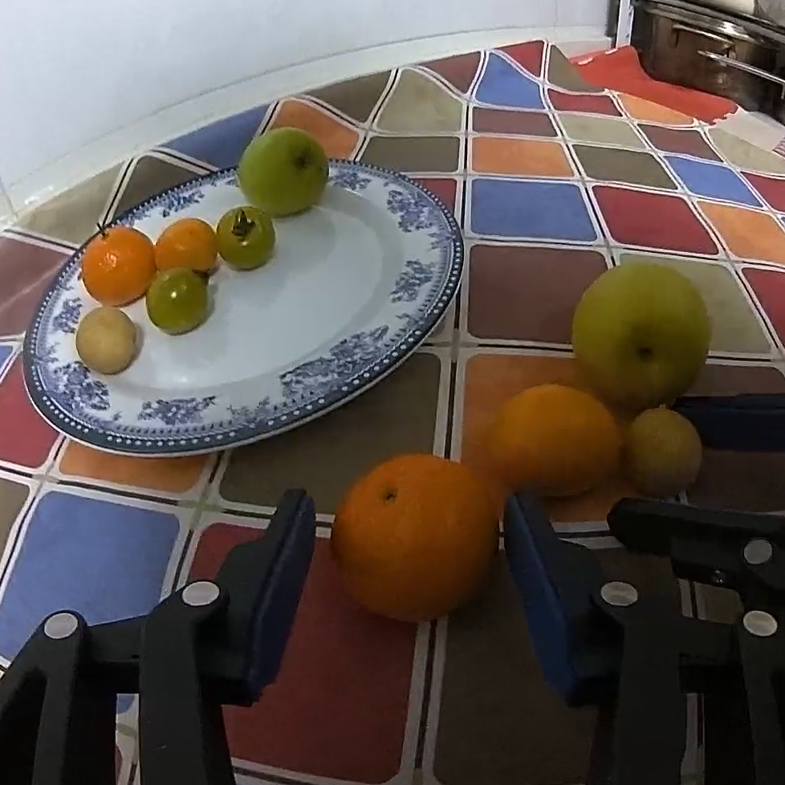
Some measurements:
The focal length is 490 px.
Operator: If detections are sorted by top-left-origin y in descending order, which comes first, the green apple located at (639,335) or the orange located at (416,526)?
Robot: the orange
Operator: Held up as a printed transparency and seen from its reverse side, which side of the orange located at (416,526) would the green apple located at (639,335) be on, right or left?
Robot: left
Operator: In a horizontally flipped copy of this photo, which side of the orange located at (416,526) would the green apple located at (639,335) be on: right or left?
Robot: left
